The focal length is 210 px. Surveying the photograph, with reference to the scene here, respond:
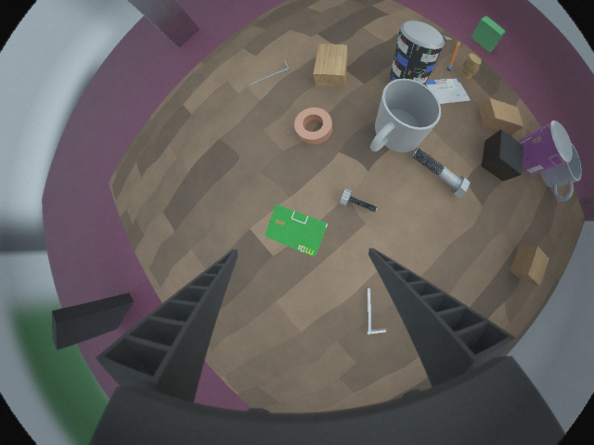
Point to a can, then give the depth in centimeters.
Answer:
(416, 52), 19.0 centimeters

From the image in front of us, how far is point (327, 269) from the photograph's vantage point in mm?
310

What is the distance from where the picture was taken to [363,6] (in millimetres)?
305

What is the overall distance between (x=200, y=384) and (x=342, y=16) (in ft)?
6.370

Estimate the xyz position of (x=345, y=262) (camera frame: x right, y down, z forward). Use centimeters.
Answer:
(7.2, 6.0, 30.5)

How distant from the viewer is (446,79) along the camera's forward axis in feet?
0.882

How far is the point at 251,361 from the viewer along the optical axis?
332 millimetres

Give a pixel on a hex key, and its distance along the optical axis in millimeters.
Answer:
(369, 314), 287 millimeters

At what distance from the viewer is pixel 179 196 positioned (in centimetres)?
37.4

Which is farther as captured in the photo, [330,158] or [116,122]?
[116,122]

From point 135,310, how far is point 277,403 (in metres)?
1.541

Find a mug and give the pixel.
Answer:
[408,110]

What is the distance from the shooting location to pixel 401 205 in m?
0.290

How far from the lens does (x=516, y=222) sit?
0.778 ft

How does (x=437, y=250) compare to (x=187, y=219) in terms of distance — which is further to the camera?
(x=187, y=219)

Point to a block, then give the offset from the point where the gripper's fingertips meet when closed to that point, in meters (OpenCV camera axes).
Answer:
(330, 65), offset (0.051, -0.283, 0.137)

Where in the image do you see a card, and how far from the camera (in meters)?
[295, 230], 0.322 meters

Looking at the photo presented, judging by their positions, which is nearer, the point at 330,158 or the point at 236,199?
the point at 330,158

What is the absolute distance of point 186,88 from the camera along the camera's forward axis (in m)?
0.390

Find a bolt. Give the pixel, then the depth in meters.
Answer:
(360, 203), 0.289 meters

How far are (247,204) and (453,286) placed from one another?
1.196 feet

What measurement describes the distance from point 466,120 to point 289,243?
0.385 m

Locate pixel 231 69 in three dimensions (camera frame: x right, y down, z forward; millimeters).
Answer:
(-142, -331, 364)
